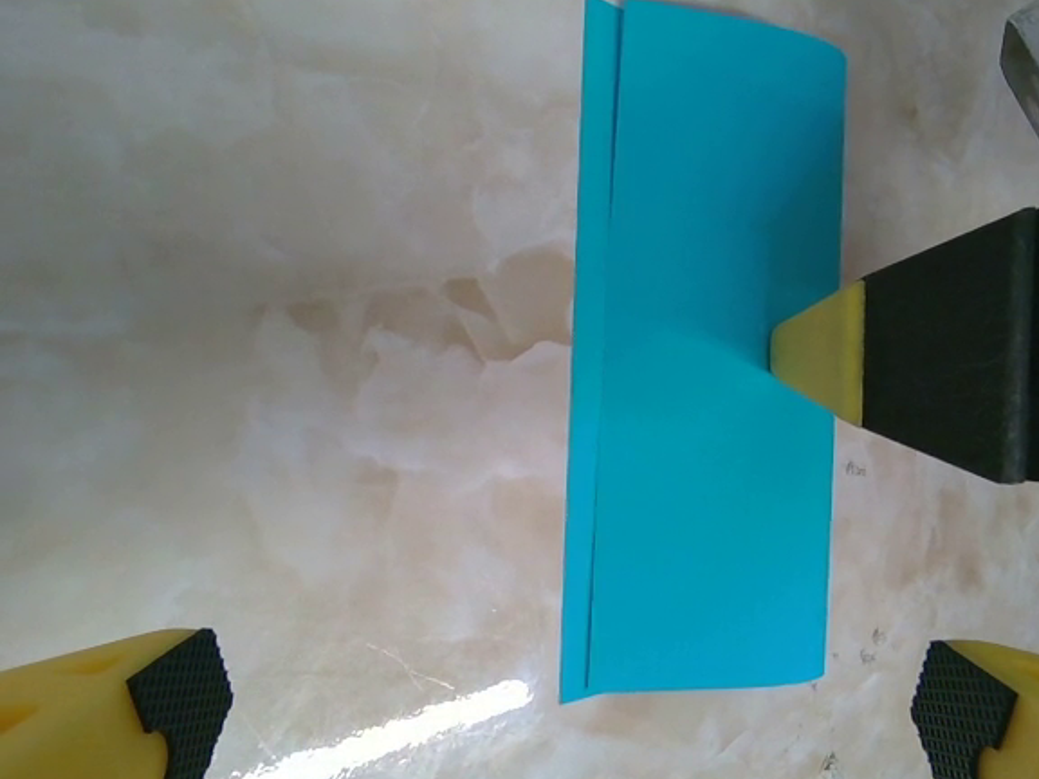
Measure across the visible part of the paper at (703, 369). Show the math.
True span: about 19.8 cm
Endpoints: (692, 687), (716, 13)
Span in pixels = sqrt((716 - 692)^2 + (687 - 13)^2) = 674 px
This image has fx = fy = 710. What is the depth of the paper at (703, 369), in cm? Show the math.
Distance = focal length * true span / span in pixels = 710 * 19.8 / 674 = 20.9 cm
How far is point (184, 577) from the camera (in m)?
0.132
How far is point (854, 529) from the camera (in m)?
0.274
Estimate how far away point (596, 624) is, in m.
0.192
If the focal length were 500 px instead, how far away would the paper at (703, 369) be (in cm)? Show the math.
Distance = focal length * true span / span in pixels = 500 * 19.8 / 674 = 14.7 cm
